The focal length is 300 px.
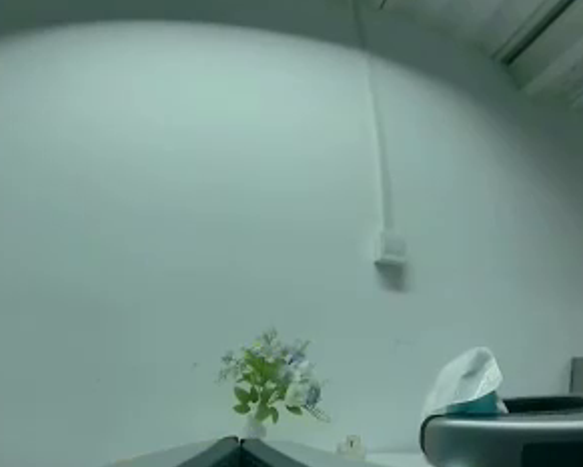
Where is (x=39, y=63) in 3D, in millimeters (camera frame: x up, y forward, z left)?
(689, 846, 883)

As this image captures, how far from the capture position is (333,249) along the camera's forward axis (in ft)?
2.877

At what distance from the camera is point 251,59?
3.438 ft

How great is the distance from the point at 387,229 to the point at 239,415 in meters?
0.692

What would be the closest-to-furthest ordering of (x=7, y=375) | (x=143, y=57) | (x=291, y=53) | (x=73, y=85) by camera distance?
(x=7, y=375) → (x=73, y=85) → (x=143, y=57) → (x=291, y=53)

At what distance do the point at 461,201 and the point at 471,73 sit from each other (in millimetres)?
816

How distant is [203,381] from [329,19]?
1484 millimetres

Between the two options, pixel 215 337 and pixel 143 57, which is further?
pixel 143 57

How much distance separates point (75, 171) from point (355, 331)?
3.057 ft

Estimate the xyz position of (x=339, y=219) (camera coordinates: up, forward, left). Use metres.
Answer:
(0.043, 0.914, -0.142)

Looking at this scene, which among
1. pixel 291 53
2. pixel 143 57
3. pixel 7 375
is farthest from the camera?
pixel 291 53

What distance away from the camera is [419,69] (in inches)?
50.58

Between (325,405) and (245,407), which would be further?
(325,405)

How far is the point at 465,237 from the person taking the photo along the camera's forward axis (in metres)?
1.036

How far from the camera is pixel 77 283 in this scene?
656 mm

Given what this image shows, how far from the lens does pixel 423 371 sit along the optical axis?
2.738ft

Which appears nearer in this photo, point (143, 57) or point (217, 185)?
point (217, 185)

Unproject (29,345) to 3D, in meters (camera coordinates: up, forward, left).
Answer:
(-0.270, 0.565, 0.677)

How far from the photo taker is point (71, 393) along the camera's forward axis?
559 millimetres

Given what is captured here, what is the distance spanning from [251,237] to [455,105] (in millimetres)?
1100

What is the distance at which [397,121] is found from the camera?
3.679 feet

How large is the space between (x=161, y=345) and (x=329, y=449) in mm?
535

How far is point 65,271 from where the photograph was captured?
0.656m
